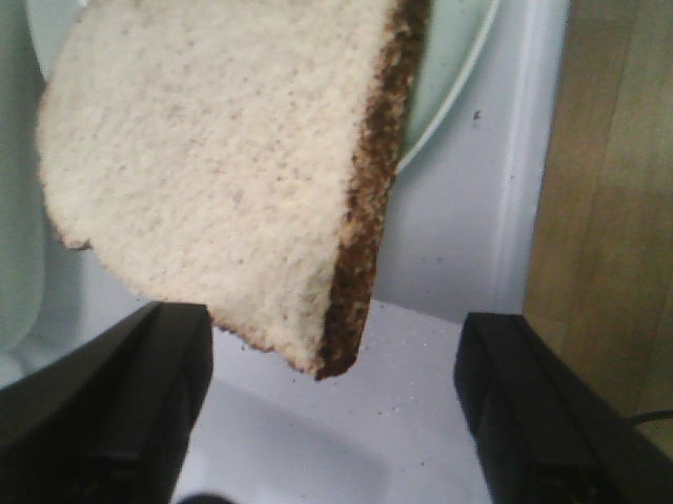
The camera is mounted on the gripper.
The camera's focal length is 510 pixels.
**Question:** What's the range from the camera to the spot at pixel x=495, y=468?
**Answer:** about 89 mm

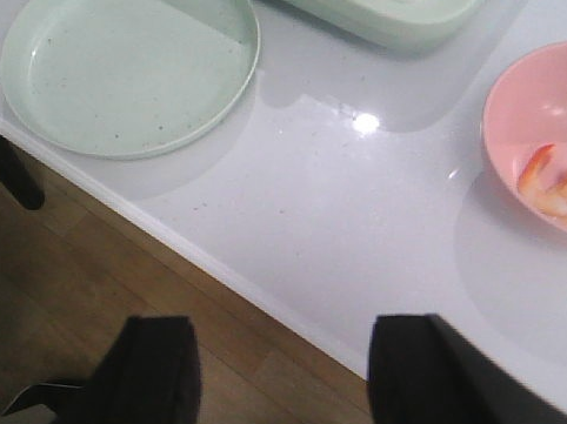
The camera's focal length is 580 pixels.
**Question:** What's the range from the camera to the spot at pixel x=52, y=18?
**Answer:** about 441 mm

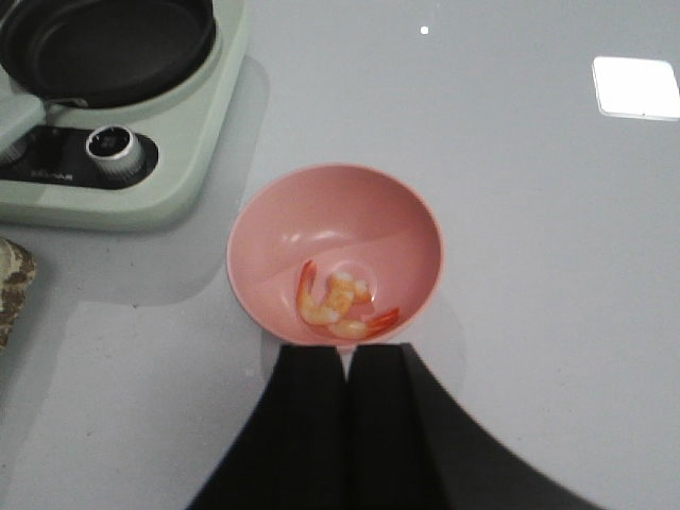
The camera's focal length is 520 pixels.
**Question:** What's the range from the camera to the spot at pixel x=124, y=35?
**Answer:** about 433 mm

